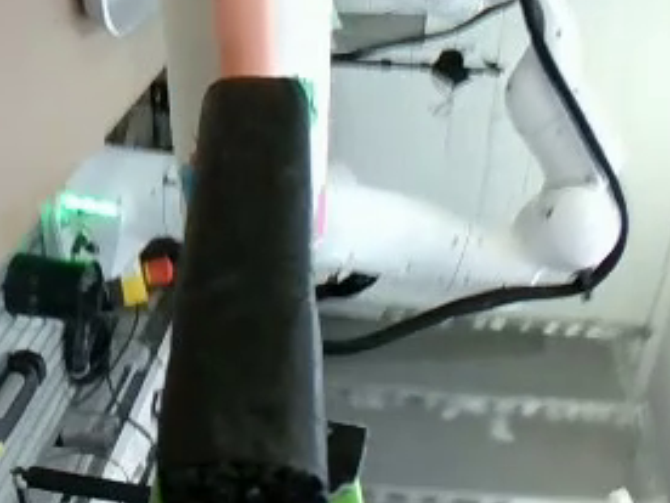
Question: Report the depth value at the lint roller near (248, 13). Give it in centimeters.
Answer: 17.6 cm.

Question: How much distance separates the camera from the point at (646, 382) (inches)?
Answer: 165.2 in.

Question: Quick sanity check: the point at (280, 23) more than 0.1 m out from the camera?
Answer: Yes.

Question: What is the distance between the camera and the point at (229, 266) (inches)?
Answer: 5.1 in.

